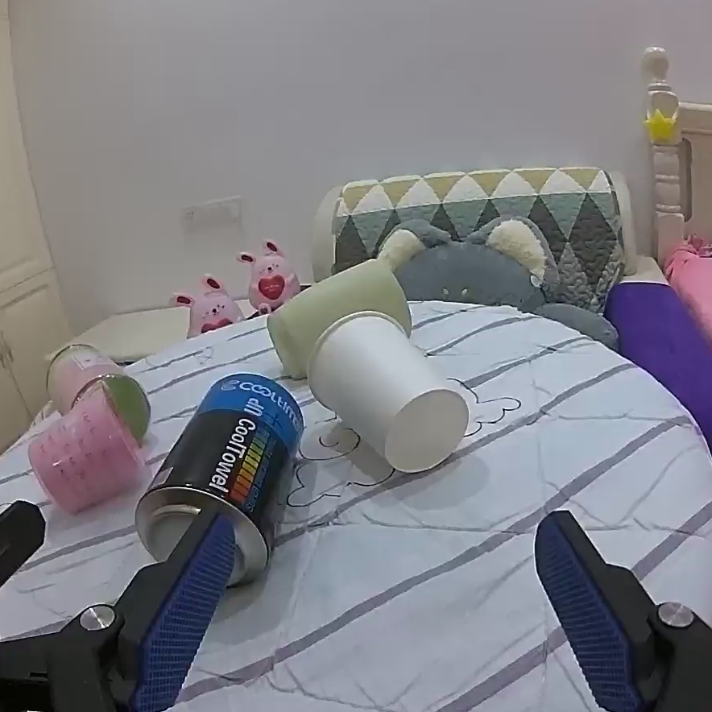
What's the actual width across the white paper cup at (366, 370)?
a. 2.3 inches
b. 4.1 inches
Answer: a
How far off is the grey plush cat at (501, 265) from the white paper cup at (366, 370)?
a. 15.0 inches
b. 28.9 inches
Answer: b
How much does the white paper cup at (366, 370) measure along its longest side?
a. 2.2 inches
b. 4.2 inches
Answer: b
distance from camera to the grey plush cat at (501, 265)?
a. 36.7 inches
b. 19.3 inches
Answer: a
Could you estimate how far the white paper cup at (366, 370) is from the camera?
a. 19.5 inches
b. 10.8 inches
c. 6.0 inches
d. 3.4 inches
Answer: b
